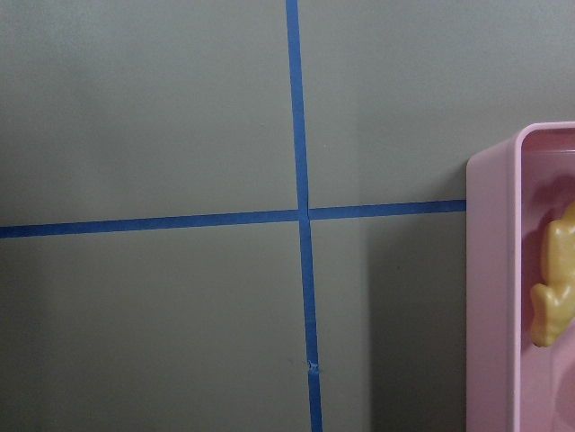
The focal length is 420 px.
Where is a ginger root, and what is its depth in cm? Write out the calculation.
Location: (557, 301)
Endpoints: (552, 220), (552, 342)
Size in pixels = 342 - 220 = 122 px
Real size: about 10.0 cm
Depth = focal length * real size / size in pixels = 420 * 10.0 / 122 = 34.4 cm
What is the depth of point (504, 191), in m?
0.289
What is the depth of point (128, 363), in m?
0.404
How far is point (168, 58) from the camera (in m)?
0.380
